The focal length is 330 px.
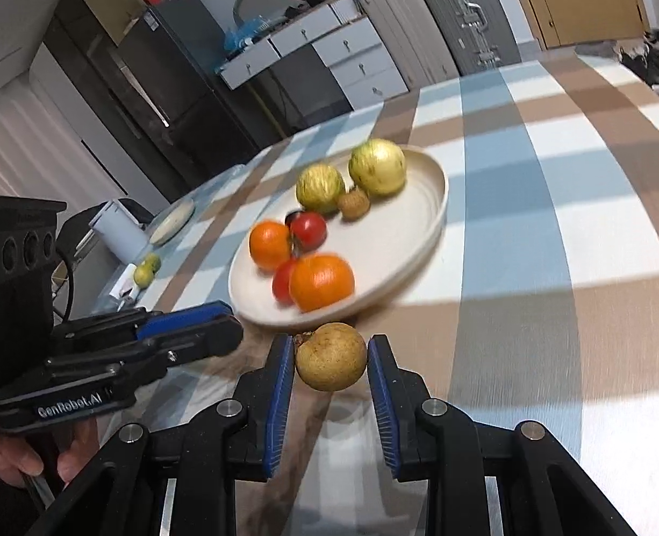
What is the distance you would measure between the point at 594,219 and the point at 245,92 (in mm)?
2283

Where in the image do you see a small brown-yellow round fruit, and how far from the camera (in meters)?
(331, 357), 0.121 meters

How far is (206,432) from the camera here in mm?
71

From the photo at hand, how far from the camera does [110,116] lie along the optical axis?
221.3 centimetres

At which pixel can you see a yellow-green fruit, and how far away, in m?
(146, 269), 0.748 m

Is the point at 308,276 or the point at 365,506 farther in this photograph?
the point at 308,276

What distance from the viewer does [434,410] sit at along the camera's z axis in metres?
0.079

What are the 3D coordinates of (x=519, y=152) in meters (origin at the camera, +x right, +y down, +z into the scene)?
(0.160, -0.097, 0.233)

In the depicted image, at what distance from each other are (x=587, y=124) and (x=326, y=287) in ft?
0.889

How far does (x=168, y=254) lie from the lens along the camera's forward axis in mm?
826

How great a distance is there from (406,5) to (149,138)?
2.210m

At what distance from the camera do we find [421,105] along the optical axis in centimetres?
40.3

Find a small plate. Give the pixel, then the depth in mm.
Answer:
[172,218], 1000 mm

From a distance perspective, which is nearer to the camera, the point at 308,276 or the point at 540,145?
the point at 308,276

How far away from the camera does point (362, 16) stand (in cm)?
130.9

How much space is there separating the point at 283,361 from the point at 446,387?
0.087 metres

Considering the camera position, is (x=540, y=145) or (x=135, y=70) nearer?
(x=540, y=145)

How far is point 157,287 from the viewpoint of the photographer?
1.484 ft

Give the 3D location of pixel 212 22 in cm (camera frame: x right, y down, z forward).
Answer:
(-84.5, -176.0, 177.4)

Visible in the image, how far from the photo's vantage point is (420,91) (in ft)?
1.470
